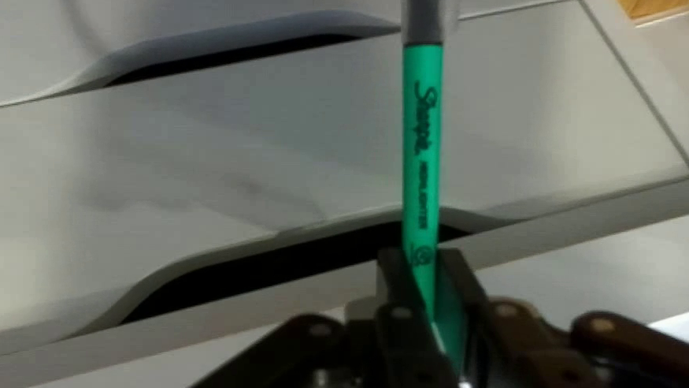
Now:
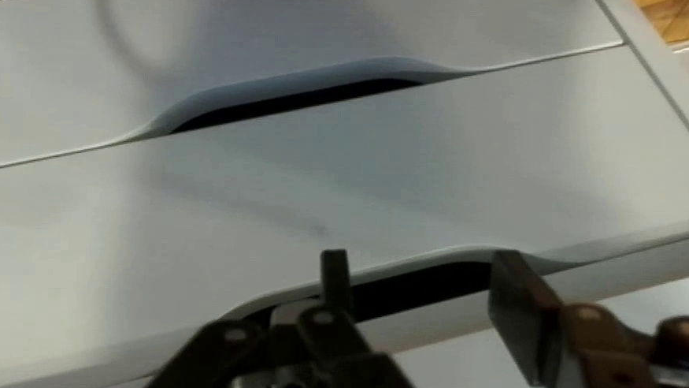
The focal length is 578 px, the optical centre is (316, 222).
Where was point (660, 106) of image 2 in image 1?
[607, 62]
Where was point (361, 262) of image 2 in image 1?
[297, 220]
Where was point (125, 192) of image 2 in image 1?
[48, 150]
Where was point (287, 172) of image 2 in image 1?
[221, 128]
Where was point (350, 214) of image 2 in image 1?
[286, 171]
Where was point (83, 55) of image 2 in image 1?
[7, 6]
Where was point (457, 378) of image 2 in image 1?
hidden
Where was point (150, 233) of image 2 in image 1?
[74, 192]
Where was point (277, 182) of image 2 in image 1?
[210, 139]
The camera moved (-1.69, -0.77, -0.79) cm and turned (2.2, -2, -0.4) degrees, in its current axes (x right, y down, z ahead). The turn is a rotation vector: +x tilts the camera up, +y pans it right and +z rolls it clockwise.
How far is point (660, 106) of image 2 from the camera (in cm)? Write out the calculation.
Same point in image 1: (607, 62)
Lens distortion: small
Without the rotation = (607, 62) rotated by (-2.2, 2, 0.4) degrees = (631, 85)
Shift in x = 631 - 660 = -29 px
Pixels from centre = 631 - 316 = 315 px
Depth = (focal length · move right - pixels from centre · move ahead) / shift = (578 · (-1.69) - 315 · (-0.79)) / (-29) = (-976.82 - (-248.85)) / (-29) = -727.97 / (-29) = 25.1 cm
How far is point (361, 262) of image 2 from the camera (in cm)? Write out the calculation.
Same point in image 1: (297, 220)
Lens distortion: small
Without the rotation = (297, 220) rotated by (-2.2, 2, 0.4) degrees = (317, 242)
Shift in x = 317 - 361 = -44 px
Pixels from centre = 317 - 316 = 1 px
Depth = (focal length · move right - pixels from centre · move ahead) / shift = (578 · (-1.69) - 1 · (-0.79)) / (-44) = (-976.82 - (-0.79)) / (-44) = -976.03 / (-44) = 22.2 cm
